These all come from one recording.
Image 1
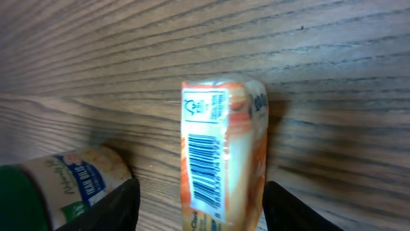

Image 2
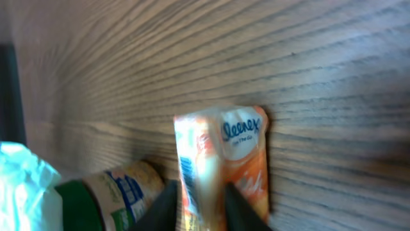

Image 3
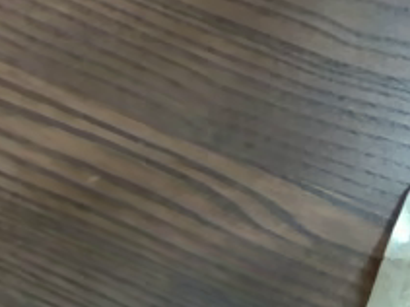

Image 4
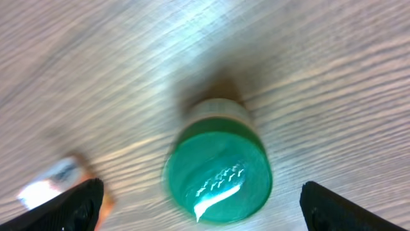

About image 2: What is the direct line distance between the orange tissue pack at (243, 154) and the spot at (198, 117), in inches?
1.2
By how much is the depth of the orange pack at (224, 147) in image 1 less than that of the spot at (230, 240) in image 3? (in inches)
5.2
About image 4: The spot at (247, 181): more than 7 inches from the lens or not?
No
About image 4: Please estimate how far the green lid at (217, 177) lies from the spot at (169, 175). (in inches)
1.1
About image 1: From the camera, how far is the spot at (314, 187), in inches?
4.1
